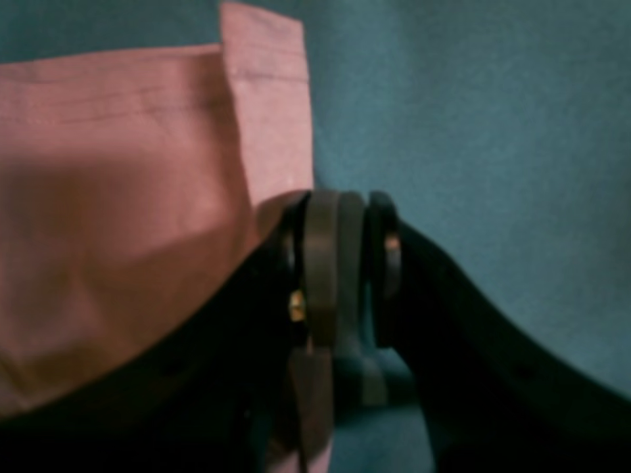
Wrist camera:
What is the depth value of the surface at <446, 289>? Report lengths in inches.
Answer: 2.8 inches
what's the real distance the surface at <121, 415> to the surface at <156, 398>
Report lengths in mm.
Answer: 4 millimeters
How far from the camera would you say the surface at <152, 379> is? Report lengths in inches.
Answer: 2.2 inches
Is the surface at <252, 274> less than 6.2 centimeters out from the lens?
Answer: No
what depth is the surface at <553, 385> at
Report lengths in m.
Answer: 0.049 meters
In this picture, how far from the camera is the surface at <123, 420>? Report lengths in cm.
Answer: 4.9 centimeters
